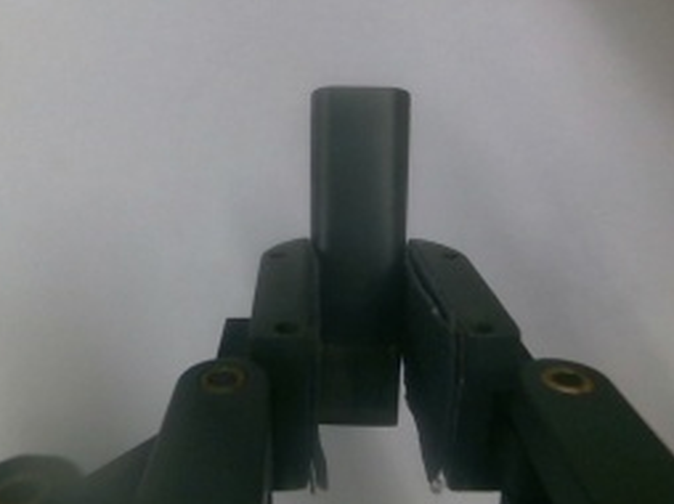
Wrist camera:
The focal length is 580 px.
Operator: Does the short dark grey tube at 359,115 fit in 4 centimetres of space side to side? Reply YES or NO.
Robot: YES
